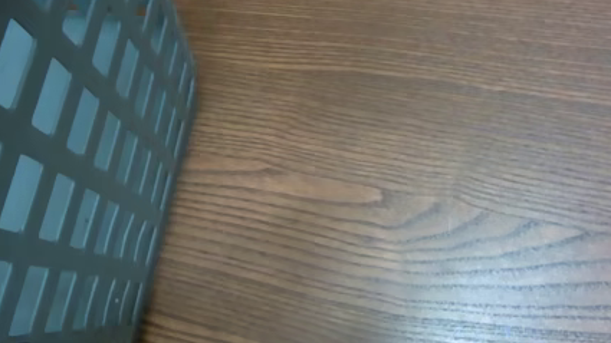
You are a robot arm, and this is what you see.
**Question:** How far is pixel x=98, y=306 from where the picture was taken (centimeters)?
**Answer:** Approx. 23.7 cm

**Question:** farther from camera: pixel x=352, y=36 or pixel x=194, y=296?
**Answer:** Pixel x=352, y=36

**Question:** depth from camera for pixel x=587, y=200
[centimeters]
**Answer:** Approx. 31.8 cm

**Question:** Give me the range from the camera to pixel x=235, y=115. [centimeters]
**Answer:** Approx. 36.1 cm

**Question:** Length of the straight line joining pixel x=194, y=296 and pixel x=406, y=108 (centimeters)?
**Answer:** Approx. 20.4 cm

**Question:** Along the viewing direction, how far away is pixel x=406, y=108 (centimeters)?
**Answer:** Approx. 35.0 cm

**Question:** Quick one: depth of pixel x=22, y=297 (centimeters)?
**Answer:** Approx. 16.9 cm

